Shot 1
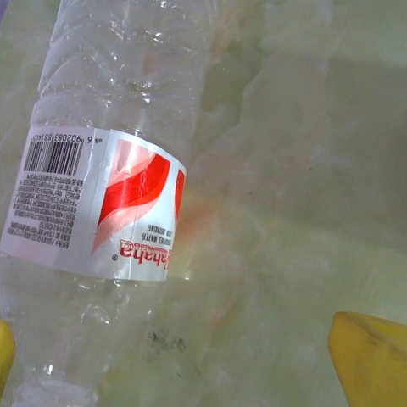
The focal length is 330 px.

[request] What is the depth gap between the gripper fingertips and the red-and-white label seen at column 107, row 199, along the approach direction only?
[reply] approximately 0.030m
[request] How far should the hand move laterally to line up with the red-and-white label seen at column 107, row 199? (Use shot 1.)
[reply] left 0.021m
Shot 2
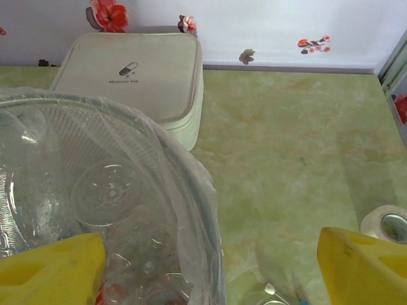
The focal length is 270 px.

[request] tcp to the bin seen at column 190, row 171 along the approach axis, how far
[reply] approximately 0.063m
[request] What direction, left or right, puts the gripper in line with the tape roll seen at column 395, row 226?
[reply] right
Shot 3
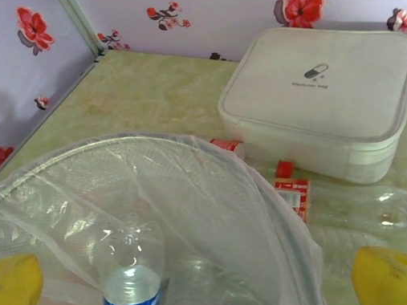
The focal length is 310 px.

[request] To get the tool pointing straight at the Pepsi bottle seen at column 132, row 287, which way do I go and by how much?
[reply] left 0.054m; down 0.165m
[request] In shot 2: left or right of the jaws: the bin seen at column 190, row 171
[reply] left
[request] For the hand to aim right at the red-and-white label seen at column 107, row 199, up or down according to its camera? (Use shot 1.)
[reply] up
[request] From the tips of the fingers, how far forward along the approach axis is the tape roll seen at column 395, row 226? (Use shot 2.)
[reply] approximately 0.222m
